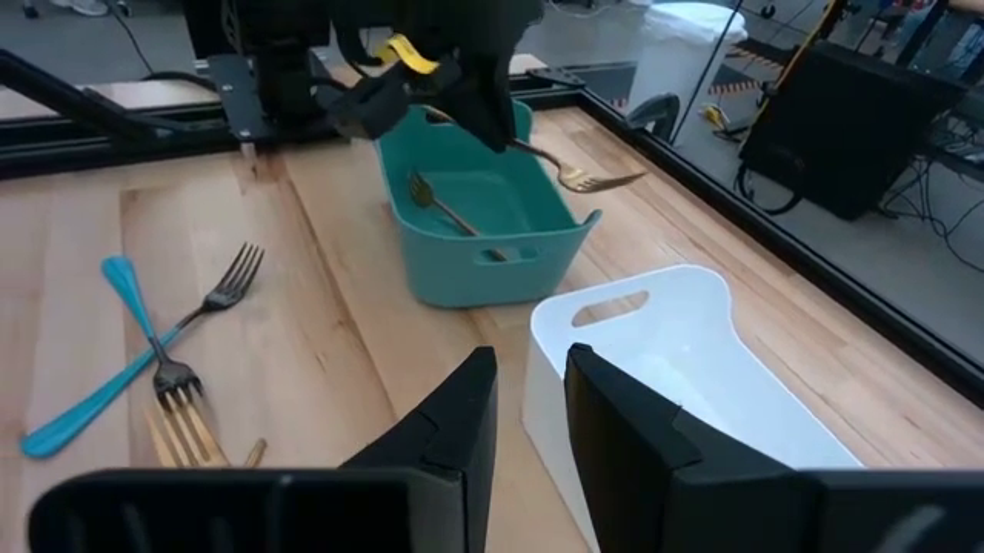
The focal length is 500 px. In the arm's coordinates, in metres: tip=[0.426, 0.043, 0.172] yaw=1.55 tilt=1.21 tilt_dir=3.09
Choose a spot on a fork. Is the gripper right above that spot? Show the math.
Fork: pixel (53, 437)
Going straight down, the gripper lands: below the image
Gap right in the image ≈ -0.228 m
Gap up in the image ≈ 0.071 m
Image right, in the arm's axes = (cos(yaw), sin(yaw)) = (cos(1.55), sin(1.55)) = (0.021, 1.000)
Image up, in the arm's axes = (-sin(yaw), cos(yaw)) = (-1.000, 0.021)
Move = gap right × image right + gap up × image up = -0.228 × (0.021, 1.000) + 0.071 × (-1.000, 0.021) = (-0.076, -0.227) m
Target = tip + move = (0.426, 0.043) + (-0.076, -0.227) = (0.350, -0.184) m
Length of the move = √((-0.076)² + (-0.227)²) = 0.239 m
Lined up (within 0.02 m)? 0.239 ≥ 0.02, so no
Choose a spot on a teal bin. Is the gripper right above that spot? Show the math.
Teal bin: pixel (497, 189)
Going straight down, the gripper lands: below the image
Gap right in the image ≈ 0.013 m
Gap up in the image ≈ 0.356 m
Image right, in the arm's axes = (cos(yaw), sin(yaw)) = (cos(1.55), sin(1.55)) = (0.021, 1.000)
Image up, in the arm's axes = (-sin(yaw), cos(yaw)) = (-1.000, 0.021)
Move = gap right × image right + gap up × image up = 0.013 × (0.021, 1.000) + 0.356 × (-1.000, 0.021) = (-0.356, 0.020) m
Target = tip + move = (0.426, 0.043) + (-0.356, 0.020) = (0.070, 0.063) m
Length of the move = √((-0.356)² + 0.020²) = 0.357 m
Lined up (within 0.02 m)? 0.357 ≥ 0.02, so no
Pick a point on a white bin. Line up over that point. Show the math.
White bin: pixel (671, 343)
Going straight down, the gripper lands: below the image
Gap right in the image ≈ 0.132 m
Gap up in the image ≈ 0.161 m
Image right, in the arm's axes = (cos(yaw), sin(yaw)) = (cos(1.55), sin(1.55)) = (0.021, 1.000)
Image up, in the arm's axes = (-sin(yaw), cos(yaw)) = (-1.000, 0.021)
Move = gap right × image right + gap up × image up = 0.132 × (0.021, 1.000) + 0.161 × (-1.000, 0.021) = (-0.158, 0.135) m
Target = tip + move = (0.426, 0.043) + (-0.158, 0.135) = (0.268, 0.178) m
Length of the move = √((-0.158)² + 0.135²) = 0.208 m
Lined up before moving (within 0.02 m)? 0.208 ≥ 0.02, so no
